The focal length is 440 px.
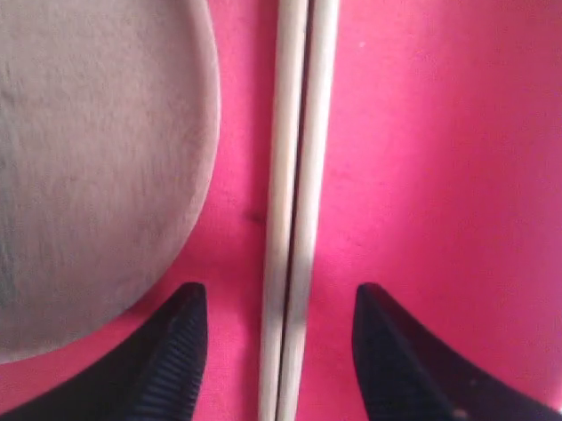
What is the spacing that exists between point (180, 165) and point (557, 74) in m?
0.098

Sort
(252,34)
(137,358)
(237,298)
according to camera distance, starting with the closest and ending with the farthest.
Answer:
(137,358) < (252,34) < (237,298)

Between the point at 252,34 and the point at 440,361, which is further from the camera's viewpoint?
the point at 252,34

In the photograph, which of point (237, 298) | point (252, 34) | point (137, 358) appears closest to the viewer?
point (137, 358)

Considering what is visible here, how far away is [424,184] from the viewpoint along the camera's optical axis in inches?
4.79

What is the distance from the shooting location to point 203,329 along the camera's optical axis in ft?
0.373

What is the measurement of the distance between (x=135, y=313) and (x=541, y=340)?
0.123m

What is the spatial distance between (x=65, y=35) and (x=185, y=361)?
79 mm

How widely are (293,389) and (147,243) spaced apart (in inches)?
2.57

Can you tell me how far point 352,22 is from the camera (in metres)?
0.106

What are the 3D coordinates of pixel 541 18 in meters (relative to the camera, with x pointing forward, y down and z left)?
(0.107, -0.047, -0.064)

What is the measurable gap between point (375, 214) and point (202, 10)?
70mm

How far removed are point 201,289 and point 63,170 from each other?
1.83 inches

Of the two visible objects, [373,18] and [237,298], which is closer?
[373,18]

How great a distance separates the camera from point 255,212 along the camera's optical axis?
0.401 ft

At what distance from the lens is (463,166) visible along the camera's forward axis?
0.120 metres

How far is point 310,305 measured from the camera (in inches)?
5.34

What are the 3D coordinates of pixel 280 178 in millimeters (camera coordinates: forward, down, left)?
(116, -8, 0)

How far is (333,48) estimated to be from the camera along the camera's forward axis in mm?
105

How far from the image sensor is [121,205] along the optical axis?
0.115 metres

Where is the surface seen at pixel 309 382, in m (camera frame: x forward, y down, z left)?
(0.146, 0.056, -0.009)

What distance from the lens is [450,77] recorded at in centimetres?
11.2

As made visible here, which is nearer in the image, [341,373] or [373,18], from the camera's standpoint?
[373,18]
